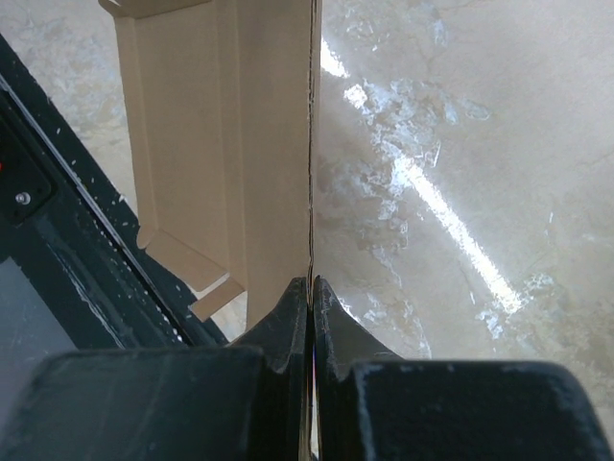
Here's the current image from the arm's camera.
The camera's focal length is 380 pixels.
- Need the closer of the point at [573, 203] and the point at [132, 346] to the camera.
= point at [573, 203]
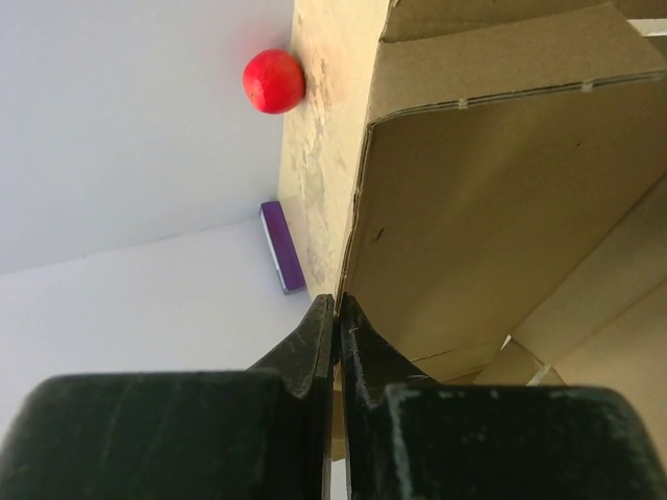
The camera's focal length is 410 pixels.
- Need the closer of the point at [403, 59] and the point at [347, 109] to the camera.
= point at [403, 59]
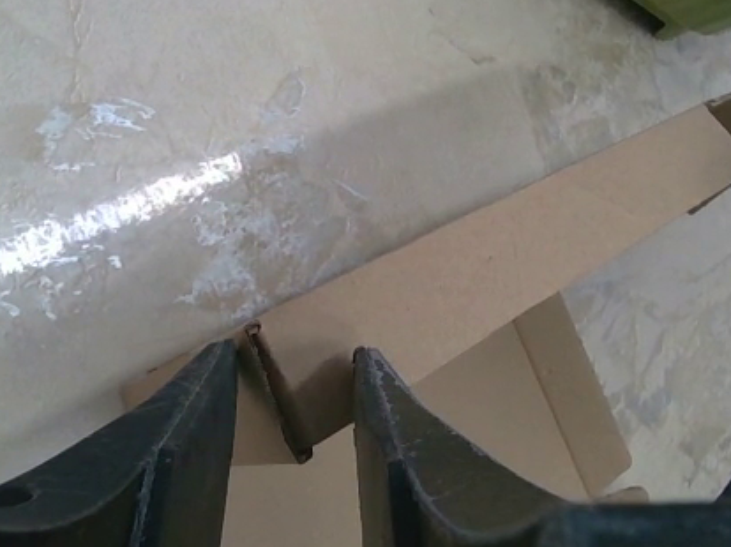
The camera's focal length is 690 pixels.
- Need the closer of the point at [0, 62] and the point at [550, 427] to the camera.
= point at [0, 62]
